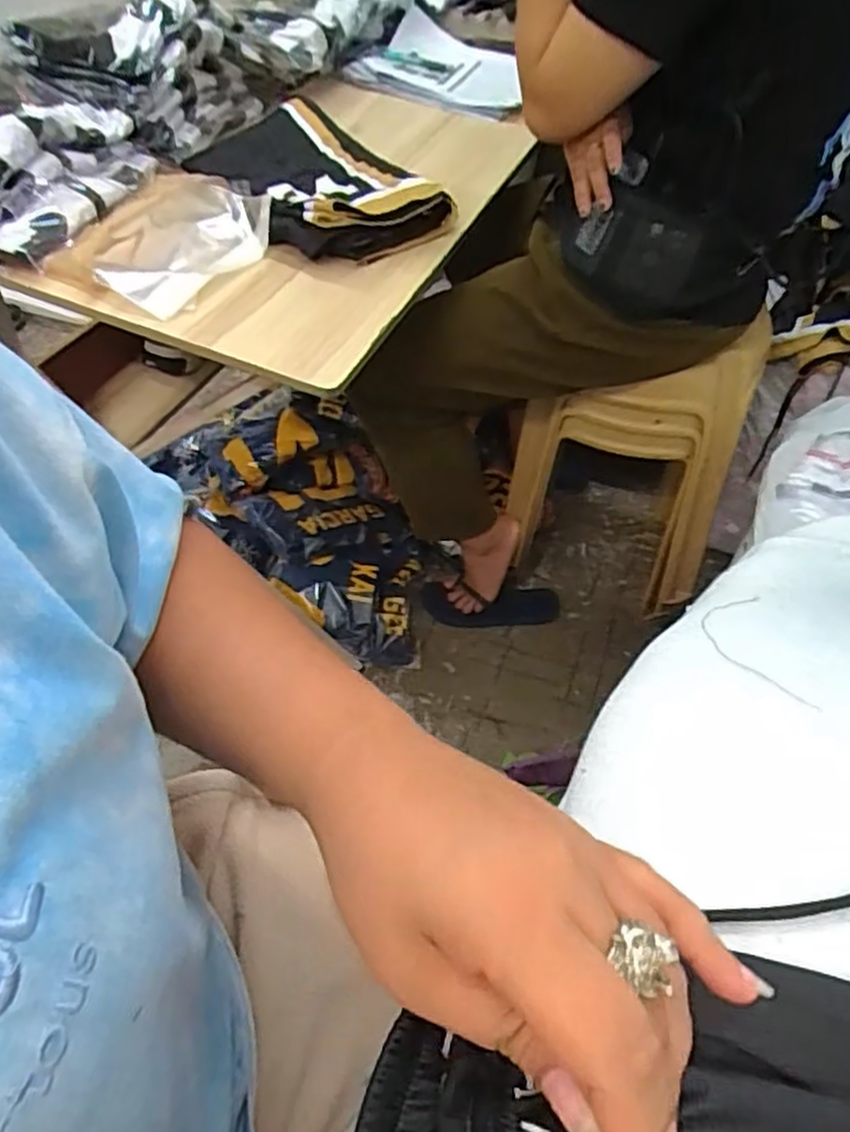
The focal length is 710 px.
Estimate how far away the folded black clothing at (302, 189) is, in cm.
88.1
